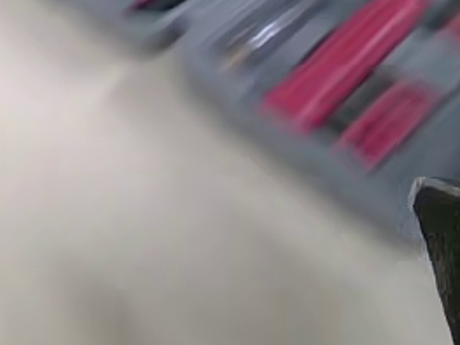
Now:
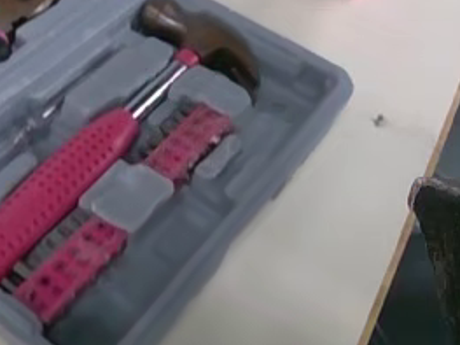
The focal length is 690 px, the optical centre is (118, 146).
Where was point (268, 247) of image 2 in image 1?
out of view
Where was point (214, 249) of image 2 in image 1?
out of view
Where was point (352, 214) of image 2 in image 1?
out of view
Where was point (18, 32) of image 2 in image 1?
out of view
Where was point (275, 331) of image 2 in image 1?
out of view
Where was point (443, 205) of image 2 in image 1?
on the gripper
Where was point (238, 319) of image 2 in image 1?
out of view
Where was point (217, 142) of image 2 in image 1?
out of view
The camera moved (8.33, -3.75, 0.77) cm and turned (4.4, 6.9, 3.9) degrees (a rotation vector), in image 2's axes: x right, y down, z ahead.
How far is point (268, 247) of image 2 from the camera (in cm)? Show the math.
In image 1: out of view, so can't triangulate
Depth ≈ 28.1 cm
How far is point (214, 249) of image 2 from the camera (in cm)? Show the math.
In image 1: out of view, so can't triangulate
Depth ≈ 25.8 cm
